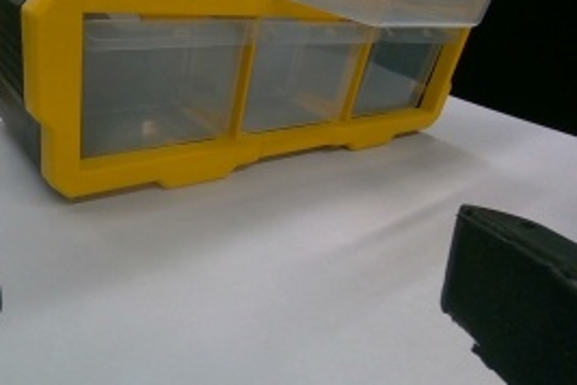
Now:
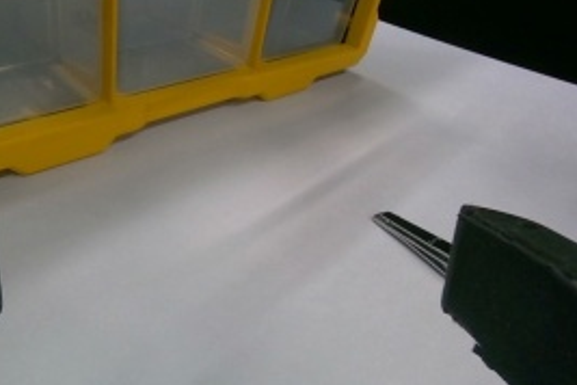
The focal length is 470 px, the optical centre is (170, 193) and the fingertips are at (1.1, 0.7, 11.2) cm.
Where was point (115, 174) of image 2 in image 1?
[237, 194]
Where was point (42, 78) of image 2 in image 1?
[180, 117]
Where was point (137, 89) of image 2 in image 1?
[253, 130]
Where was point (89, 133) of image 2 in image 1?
[218, 159]
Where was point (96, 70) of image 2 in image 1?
[227, 110]
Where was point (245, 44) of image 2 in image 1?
[338, 101]
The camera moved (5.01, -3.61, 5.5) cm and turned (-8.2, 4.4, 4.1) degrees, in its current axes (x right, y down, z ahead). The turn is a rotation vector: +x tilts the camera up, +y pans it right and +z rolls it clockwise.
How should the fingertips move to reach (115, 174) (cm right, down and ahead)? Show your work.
Match in image 1: (237, 194)
Lens distortion: small
With the camera's turn undone = (237, 194) rotated by (8.2, -4.4, -4.1) degrees = (198, 123)
Shift in x = 198 − 115 = 83 px
Pixels from centre = 198 − 170 = 28 px
Depth = (focal length × move right − pixels from centre × move ahead) ÷ shift = (470 × 5.01 − 28 × 5.5) ÷ 83 = (2354.7 − 154) ÷ 83 = 2200.7 ÷ 83 = 26.5 cm
Right of the camera = (x − centre x) × depth ÷ focal length = (115 − 170) × 26.5 ÷ 470 = -3.1 cm
Down from the camera = (y − centre y) × depth ÷ focal length = (174 − 193) × 26.5 ÷ 470 = -1.1 cm
From the fingertips = (right, down, depth) − fingertips = (-3.1, -1.1, 26.5) − (1.1, 0.7, 11.2) = (-4.2, -1.8, 15.3) cm
If I closed now, would that point be between the fingertips? no
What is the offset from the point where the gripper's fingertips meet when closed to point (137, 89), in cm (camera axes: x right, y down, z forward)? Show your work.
Match in image 1: (253, 130)
Lens distortion: small
With the camera's turn undone = (253, 130) rotated by (8.2, -4.4, -4.1) degrees = (211, 56)
Shift in x = 211 − 137 = 74 px
Pixels from centre = 211 − 170 = 41 px
Depth = (focal length × move right − pixels from centre × move ahead) ÷ shift = (470 × 5.01 − 41 × 5.5) ÷ 74 = (2354.7 − 225.5) ÷ 74 = 2129.2 ÷ 74 = 28.8 cm
Right of the camera = (x − centre x) × depth ÷ focal length = (137 − 170) × 28.8 ÷ 470 = -2.0 cm
Down from the camera = (y − centre y) × depth ÷ focal length = (89 − 193) × 28.8 ÷ 470 = -6.4 cm
From the fingertips = (right, down, depth) − fingertips = (-2.0, -6.4, 28.8) − (1.1, 0.7, 11.2) = (-3.1, -7.1, 17.6) cm
If I closed now, would that point be between the fingertips? no
